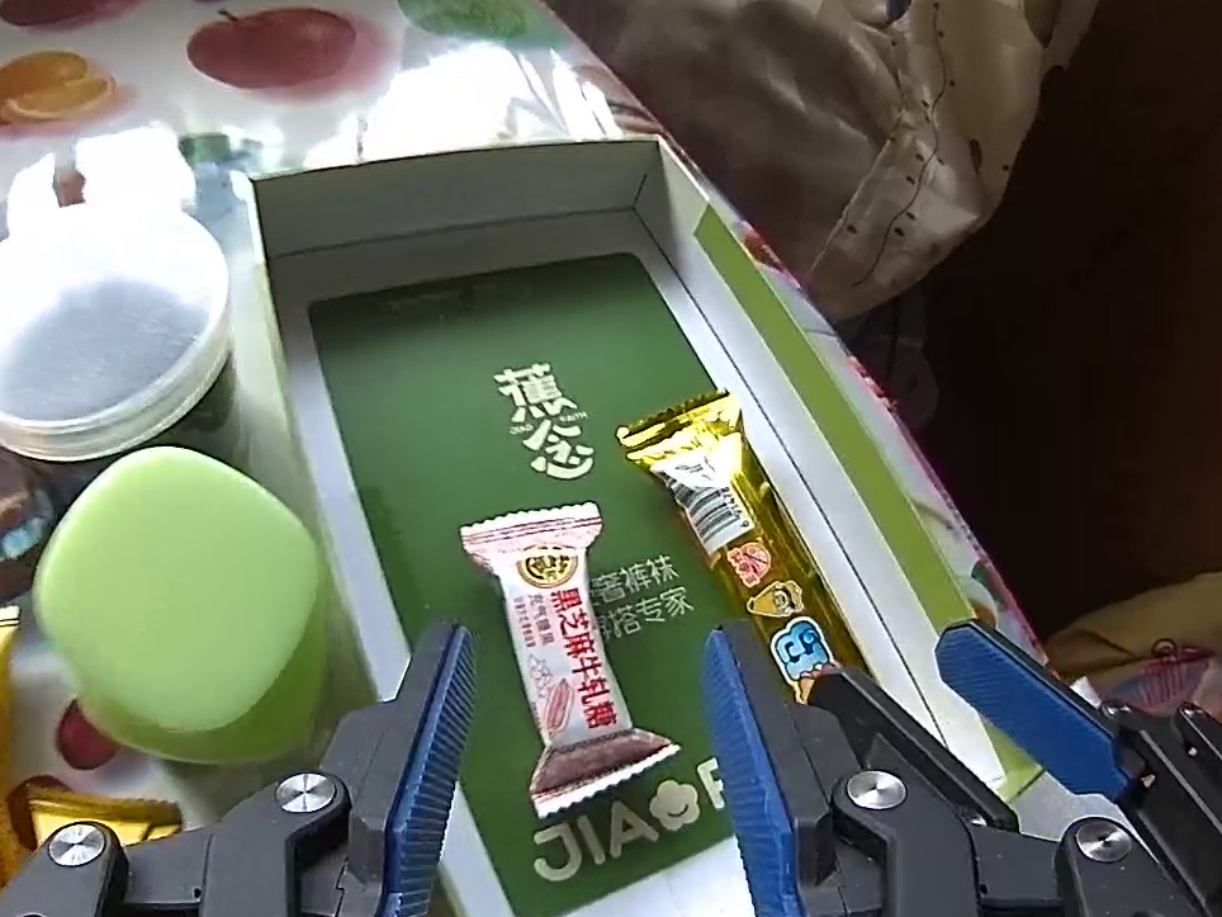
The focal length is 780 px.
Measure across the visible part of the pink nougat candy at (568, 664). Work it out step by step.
Real size ~ 7.1 cm
Endpoints: (518, 511), (609, 788)
Size in the image = sqrt((609 - 518)**2 + (788 - 511)**2) = 292 px
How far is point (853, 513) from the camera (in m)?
0.22
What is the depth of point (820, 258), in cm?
56.2
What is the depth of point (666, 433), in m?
0.22
